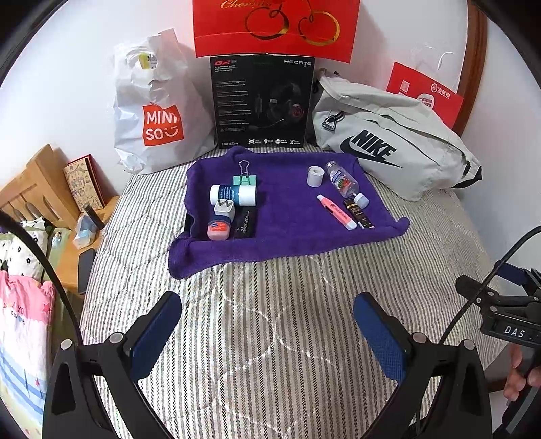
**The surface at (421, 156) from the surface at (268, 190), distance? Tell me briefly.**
Approximately 12.6 inches.

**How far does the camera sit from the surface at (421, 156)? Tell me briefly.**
Depth: 12.0 inches.

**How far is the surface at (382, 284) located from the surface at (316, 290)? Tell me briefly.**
About 4.3 inches apart.

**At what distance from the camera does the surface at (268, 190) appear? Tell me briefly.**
Depth: 14.9 inches.

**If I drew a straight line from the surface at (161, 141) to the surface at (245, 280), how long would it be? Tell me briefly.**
roughly 12.3 inches

